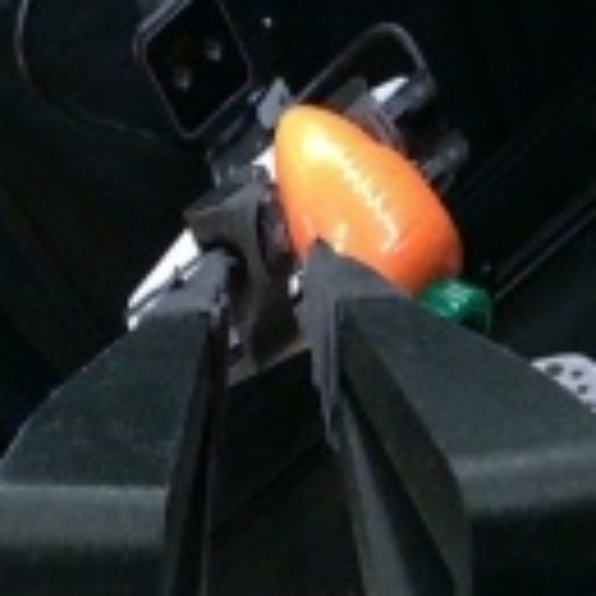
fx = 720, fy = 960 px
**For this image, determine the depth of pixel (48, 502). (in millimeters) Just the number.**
74

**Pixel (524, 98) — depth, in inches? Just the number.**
33.5

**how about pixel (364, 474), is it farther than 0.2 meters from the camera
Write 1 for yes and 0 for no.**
0

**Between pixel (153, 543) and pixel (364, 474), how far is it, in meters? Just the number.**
0.053

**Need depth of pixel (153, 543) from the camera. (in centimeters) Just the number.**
7.3

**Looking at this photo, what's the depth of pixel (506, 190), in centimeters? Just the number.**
86.5

